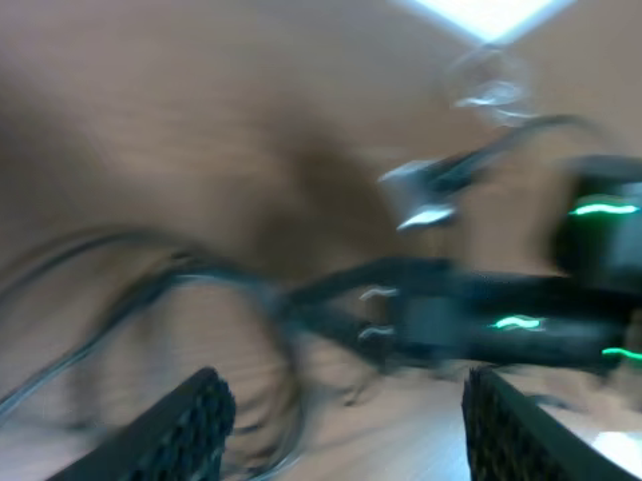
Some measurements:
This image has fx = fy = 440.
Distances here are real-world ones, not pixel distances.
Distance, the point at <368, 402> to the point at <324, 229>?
about 0.167 m
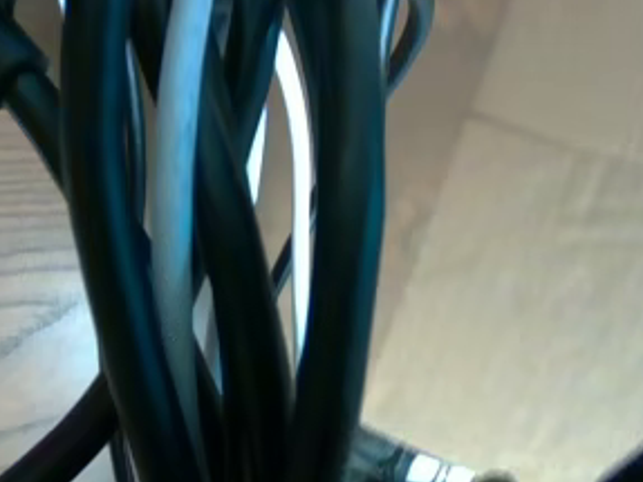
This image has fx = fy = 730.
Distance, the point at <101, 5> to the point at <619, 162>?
about 0.824 m
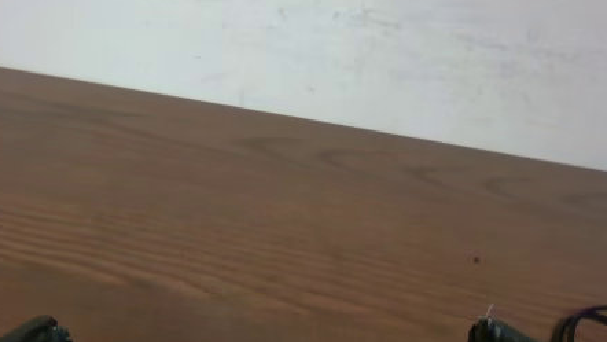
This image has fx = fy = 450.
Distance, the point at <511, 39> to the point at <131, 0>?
about 0.478 m
